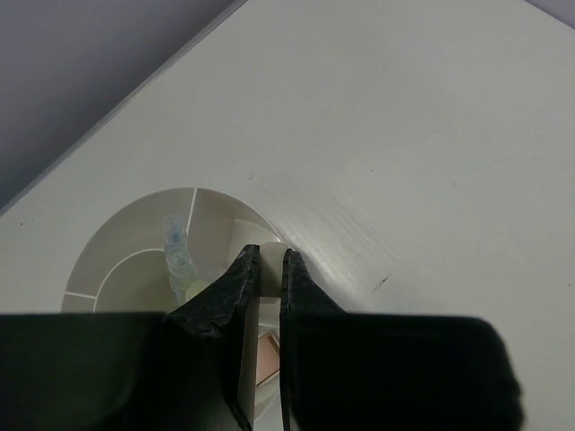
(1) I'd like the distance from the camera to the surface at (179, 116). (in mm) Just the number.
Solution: 348
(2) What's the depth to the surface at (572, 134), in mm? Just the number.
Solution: 273
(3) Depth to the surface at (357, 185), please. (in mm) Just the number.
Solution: 295
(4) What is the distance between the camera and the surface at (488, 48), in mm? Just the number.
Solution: 305
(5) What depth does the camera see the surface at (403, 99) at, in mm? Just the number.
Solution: 308
